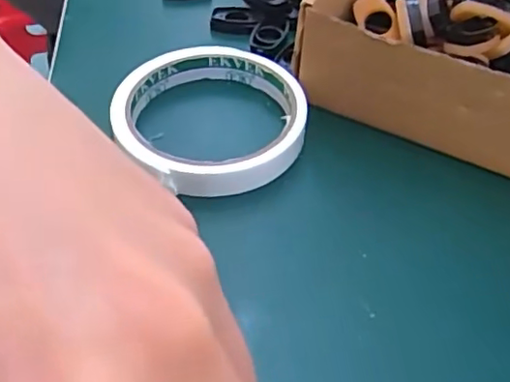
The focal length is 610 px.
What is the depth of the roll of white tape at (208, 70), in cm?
29.5
